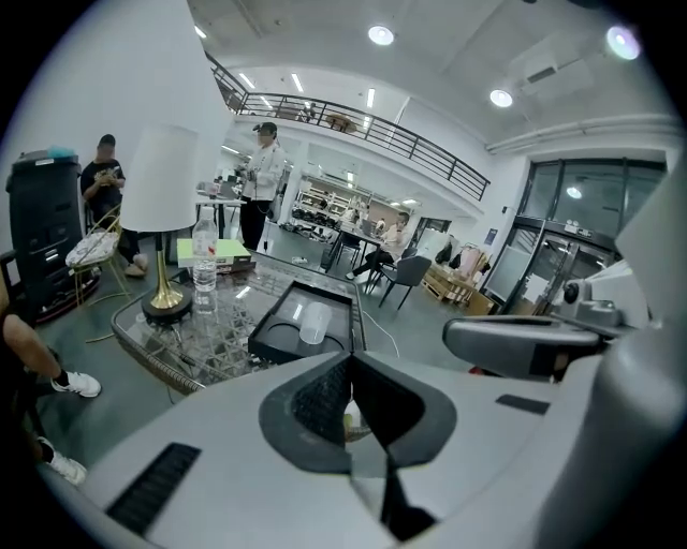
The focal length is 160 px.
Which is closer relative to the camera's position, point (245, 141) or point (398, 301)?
point (398, 301)

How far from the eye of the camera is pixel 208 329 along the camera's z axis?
28.5 cm

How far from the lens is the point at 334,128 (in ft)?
11.014

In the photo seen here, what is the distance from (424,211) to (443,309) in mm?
3597

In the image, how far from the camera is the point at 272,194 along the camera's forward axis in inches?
63.91

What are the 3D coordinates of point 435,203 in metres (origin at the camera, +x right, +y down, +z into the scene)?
(2.752, -2.228, 4.420)

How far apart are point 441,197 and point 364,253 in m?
2.874

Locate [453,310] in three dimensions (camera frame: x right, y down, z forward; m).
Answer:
(2.243, 0.746, 3.001)

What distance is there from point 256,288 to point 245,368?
278 millimetres

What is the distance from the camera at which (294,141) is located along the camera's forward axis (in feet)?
10.800

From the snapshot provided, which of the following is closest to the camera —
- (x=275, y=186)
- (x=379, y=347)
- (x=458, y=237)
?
(x=379, y=347)

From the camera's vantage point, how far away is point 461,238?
14.242ft

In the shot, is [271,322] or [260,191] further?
[260,191]

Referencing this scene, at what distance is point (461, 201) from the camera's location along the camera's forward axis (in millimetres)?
3751

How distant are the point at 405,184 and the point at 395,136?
1323mm

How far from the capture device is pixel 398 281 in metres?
1.842

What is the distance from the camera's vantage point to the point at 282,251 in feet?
8.375

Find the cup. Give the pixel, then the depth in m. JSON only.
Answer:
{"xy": [313, 323], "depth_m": 0.332}
